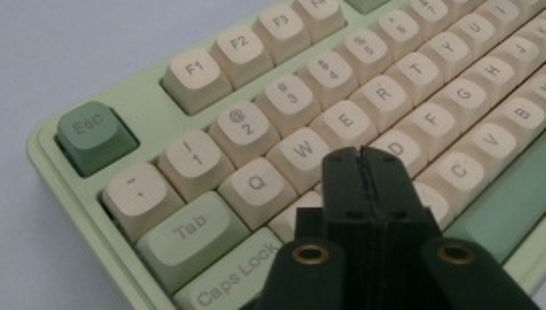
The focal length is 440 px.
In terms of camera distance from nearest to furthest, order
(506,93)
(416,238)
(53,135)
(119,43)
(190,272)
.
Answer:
(416,238) → (190,272) → (53,135) → (506,93) → (119,43)

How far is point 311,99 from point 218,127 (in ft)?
0.109

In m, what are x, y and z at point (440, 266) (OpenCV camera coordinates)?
(0.026, 0.017, 0.065)

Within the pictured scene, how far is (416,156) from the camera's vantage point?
0.461ft

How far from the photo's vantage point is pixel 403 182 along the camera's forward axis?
0.280 ft

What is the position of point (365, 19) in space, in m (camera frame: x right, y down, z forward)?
(0.039, -0.057, 0.181)

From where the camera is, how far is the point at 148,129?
0.479 feet

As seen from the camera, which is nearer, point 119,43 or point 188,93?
point 188,93

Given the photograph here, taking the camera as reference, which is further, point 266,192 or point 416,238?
point 266,192

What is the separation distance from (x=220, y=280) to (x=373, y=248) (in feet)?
0.184

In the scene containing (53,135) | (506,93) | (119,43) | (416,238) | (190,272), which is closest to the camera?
(416,238)

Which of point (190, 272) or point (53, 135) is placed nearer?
point (190, 272)

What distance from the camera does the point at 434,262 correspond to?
66 millimetres

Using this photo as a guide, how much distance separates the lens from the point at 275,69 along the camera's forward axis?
16.2 centimetres

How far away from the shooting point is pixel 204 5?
0.225 meters

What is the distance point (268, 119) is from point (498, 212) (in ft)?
0.262

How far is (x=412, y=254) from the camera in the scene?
0.238 feet

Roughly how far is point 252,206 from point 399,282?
0.202 ft

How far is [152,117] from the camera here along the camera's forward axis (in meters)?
0.149

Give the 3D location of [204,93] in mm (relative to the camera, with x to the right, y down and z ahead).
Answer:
(-23, -21, 149)

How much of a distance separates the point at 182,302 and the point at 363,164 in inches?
2.43

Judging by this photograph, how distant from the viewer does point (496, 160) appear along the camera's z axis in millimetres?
140

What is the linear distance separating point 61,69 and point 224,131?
104 millimetres
